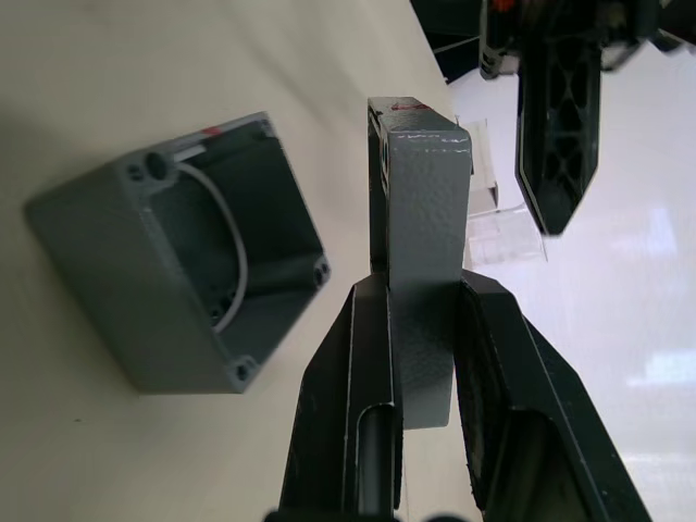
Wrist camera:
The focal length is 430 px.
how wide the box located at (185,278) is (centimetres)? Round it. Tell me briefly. 9 centimetres wide.
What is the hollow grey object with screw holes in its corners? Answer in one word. Box
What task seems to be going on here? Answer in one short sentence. A robot seems to be handling the lid of a grey enclosure.
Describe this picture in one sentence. A black gripper holds a flat grey piece above a light-coloured table where an open grey box lies, with another dark gripper finger visible at the upper right.
